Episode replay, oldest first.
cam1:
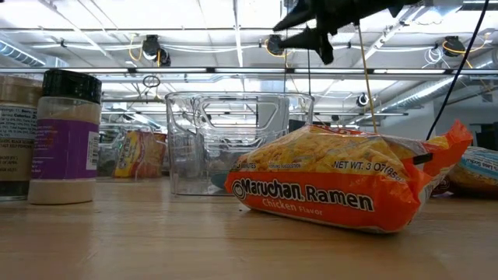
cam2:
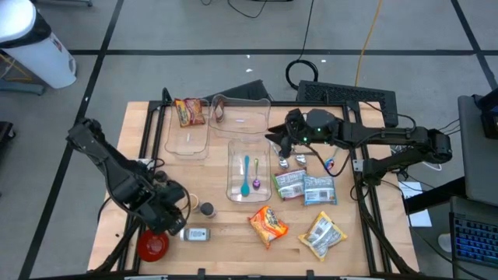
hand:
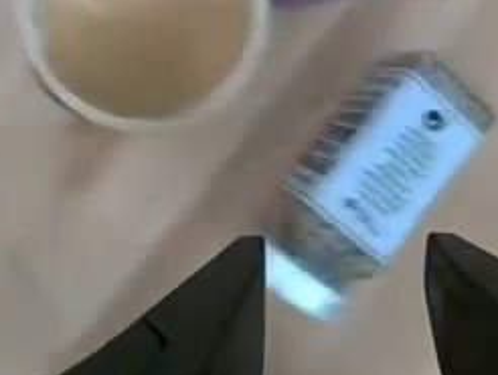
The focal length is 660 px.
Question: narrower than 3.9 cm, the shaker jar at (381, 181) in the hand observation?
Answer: nope

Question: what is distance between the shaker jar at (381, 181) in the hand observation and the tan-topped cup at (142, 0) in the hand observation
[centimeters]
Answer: 12.4 cm

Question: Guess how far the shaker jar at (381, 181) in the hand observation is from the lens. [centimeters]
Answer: 24.4 cm

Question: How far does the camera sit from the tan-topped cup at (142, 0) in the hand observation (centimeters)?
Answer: 15.2 cm

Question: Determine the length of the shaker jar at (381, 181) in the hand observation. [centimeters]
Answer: 10.7 cm

